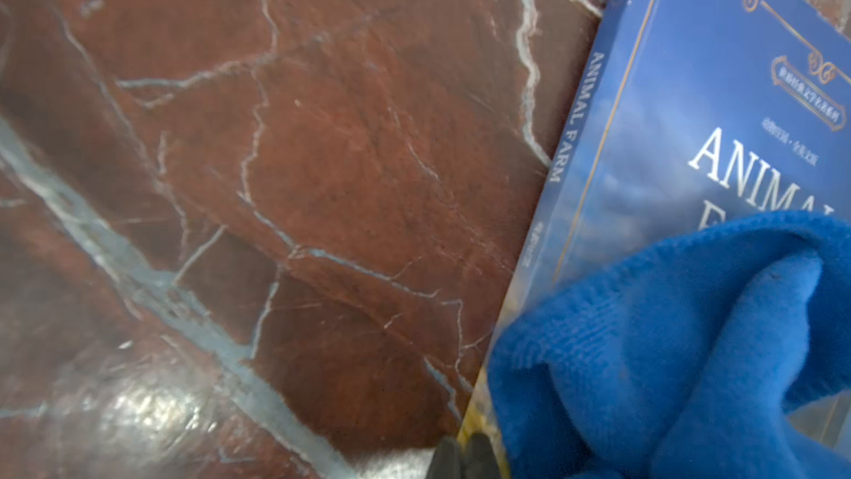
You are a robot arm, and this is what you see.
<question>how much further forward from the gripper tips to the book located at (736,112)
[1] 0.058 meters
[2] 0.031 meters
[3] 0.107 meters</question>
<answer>1</answer>
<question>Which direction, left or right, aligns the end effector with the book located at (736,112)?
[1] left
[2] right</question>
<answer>2</answer>
